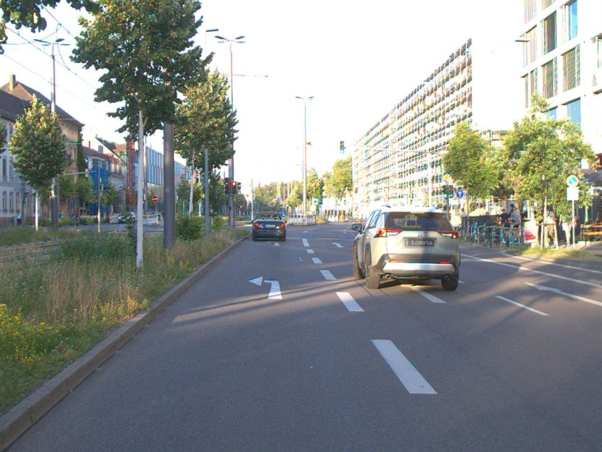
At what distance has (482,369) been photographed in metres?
8.30

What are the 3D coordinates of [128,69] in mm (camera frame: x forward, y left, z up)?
(17694, 3766, 3263)

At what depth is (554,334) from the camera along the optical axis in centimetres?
1085

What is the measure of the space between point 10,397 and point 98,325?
342cm

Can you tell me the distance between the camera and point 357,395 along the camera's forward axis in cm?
702

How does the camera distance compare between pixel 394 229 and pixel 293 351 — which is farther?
pixel 394 229

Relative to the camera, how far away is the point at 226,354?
8.82 meters

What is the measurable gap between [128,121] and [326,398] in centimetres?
1333

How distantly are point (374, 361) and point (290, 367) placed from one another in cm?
94

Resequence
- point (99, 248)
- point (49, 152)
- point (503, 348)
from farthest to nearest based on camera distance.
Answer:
point (49, 152) > point (99, 248) > point (503, 348)

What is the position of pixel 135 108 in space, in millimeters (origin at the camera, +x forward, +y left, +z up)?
(19009, 3879, 2636)

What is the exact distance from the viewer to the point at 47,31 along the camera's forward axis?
9227mm

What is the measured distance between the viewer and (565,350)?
381 inches

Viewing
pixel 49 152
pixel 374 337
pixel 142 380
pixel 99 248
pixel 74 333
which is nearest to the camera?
pixel 142 380

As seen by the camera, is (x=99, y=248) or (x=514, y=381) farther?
(x=99, y=248)

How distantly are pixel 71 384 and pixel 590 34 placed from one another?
144 ft

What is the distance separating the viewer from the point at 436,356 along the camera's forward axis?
8.99 m

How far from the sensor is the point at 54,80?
53982mm

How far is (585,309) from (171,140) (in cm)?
1325

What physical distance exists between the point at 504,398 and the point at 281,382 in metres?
1.95

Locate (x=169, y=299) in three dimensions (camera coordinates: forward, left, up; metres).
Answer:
(13.13, 2.12, -1.14)

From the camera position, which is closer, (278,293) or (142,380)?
(142,380)

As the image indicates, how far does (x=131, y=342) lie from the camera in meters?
9.37
